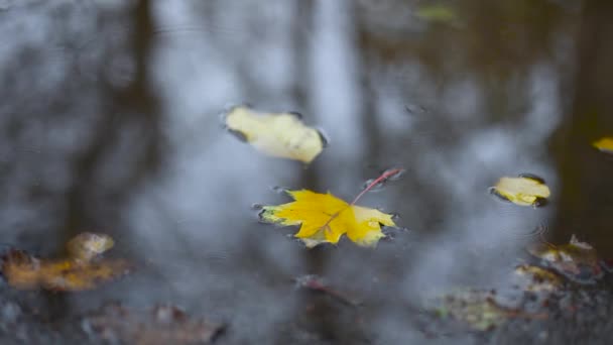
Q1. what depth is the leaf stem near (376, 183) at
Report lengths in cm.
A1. approximately 67.1 cm

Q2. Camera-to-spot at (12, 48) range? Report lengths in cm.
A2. approximately 80.4 cm

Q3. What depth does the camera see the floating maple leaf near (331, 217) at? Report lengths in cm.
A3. approximately 63.1 cm

